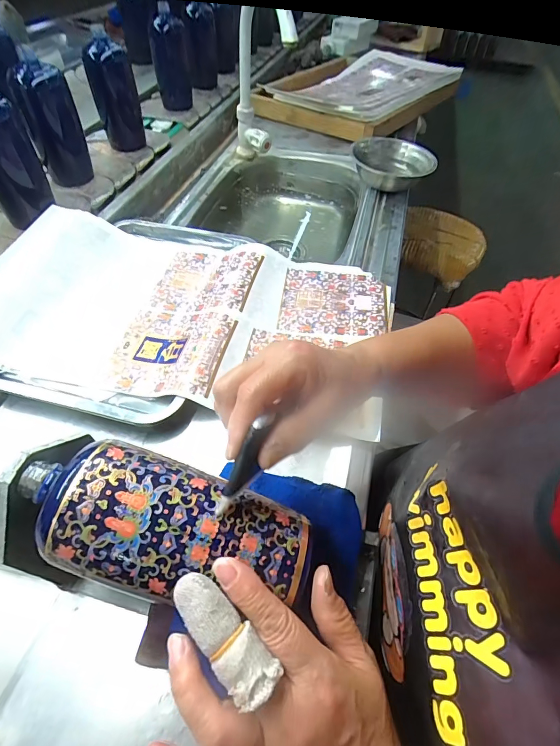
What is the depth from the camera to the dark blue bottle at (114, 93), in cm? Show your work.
Edge pixels: (98, 34), (134, 152)
True size across the view ~ 24.9 cm
Apparent size = sqrt((134 - 98)**2 + (152 - 34)**2) = 123 px
Focal length ~ 380 px
Distance = focal length * true size / apparent size = 380 * 24.9 / 123 = 76.9 cm
